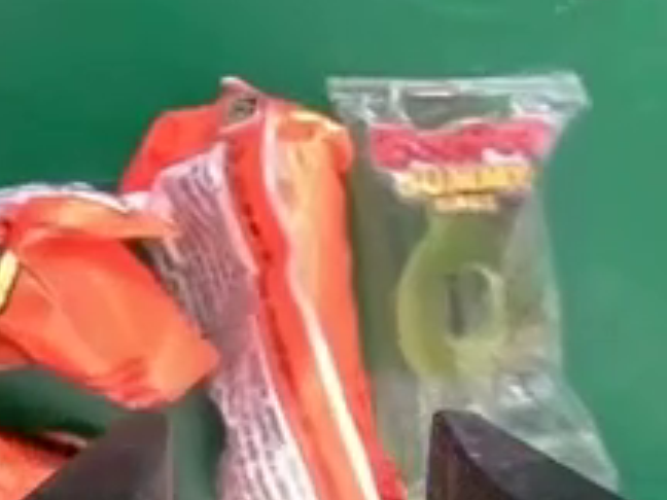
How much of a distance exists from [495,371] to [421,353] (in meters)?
0.01

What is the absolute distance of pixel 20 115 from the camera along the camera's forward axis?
0.492ft

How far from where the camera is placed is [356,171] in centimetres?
15.8

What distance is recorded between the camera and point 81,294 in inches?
5.64

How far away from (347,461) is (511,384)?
3.5 centimetres

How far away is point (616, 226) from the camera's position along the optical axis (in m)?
0.17

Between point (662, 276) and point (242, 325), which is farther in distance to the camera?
point (662, 276)

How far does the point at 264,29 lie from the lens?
0.15 meters

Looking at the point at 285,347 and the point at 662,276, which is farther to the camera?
the point at 662,276

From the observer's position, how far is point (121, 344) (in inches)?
5.78

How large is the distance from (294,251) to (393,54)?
0.117 feet

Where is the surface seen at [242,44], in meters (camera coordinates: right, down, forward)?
(-0.014, -0.031, 0.154)

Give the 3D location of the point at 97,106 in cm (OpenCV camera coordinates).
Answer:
(-3.6, -2.2, 15.2)

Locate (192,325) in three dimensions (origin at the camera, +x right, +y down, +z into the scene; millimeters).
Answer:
(-22, 12, 155)

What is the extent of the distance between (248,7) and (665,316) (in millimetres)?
86

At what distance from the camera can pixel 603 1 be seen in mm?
163

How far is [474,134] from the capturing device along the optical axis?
0.16 meters

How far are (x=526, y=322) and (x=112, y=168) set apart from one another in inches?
2.82

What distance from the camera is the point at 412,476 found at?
168 mm

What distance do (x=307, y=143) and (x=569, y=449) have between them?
0.233 ft

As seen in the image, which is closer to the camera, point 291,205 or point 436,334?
point 291,205
